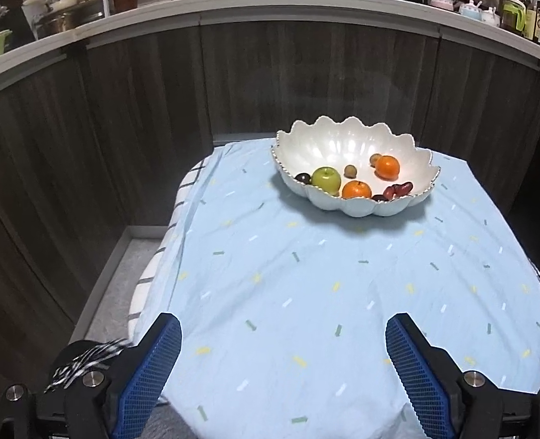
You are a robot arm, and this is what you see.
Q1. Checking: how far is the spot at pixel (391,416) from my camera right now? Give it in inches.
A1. Its depth is about 8.9 inches.

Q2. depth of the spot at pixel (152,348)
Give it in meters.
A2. I'd estimate 0.085 meters.

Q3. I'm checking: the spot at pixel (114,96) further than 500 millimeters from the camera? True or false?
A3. True

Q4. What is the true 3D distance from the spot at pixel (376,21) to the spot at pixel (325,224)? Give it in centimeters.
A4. Straight line: 52.8 centimeters.

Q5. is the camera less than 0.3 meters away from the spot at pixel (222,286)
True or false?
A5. False

